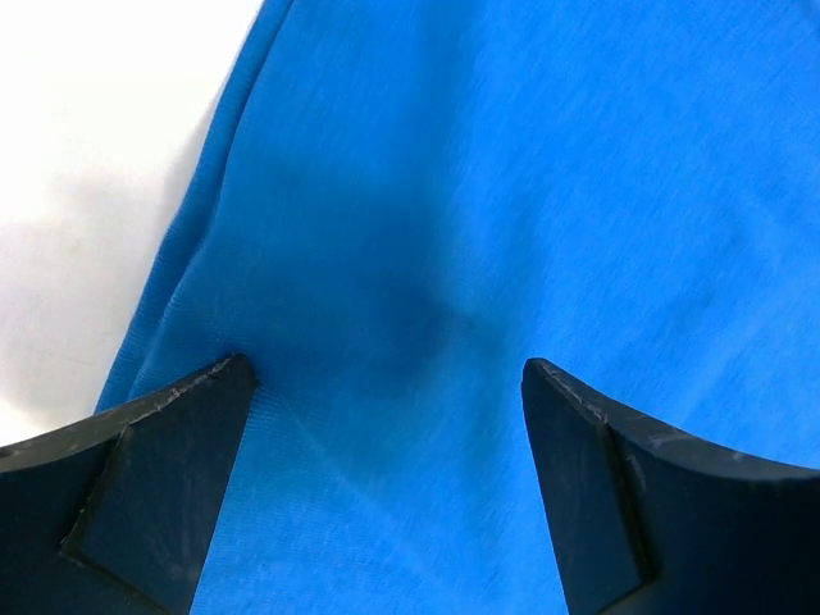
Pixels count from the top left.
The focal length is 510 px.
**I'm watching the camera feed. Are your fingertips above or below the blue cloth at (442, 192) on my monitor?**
The fingertips appear below the blue cloth at (442, 192) in the image.

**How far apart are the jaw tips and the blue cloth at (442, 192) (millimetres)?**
The blue cloth at (442, 192) is 54 mm away.

